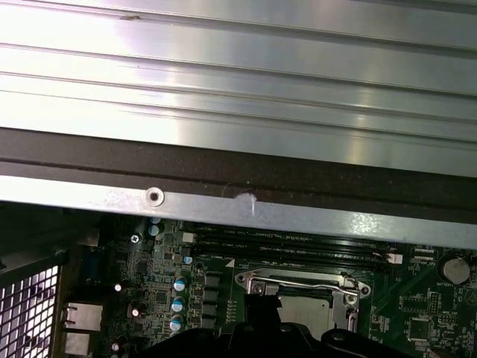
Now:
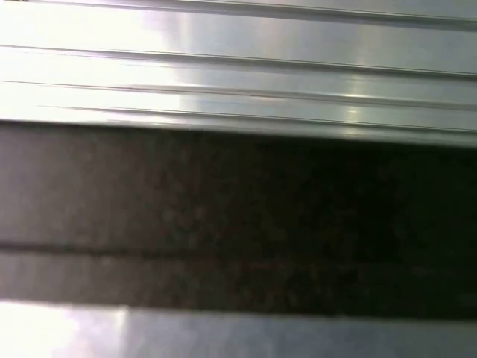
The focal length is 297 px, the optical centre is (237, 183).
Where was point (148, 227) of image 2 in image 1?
hidden
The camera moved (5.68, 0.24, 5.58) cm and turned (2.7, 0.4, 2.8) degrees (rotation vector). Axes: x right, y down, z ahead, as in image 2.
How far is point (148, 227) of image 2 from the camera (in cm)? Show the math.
Same point in image 1: hidden, so can't triangulate
Estimated depth ≈ 17.3 cm
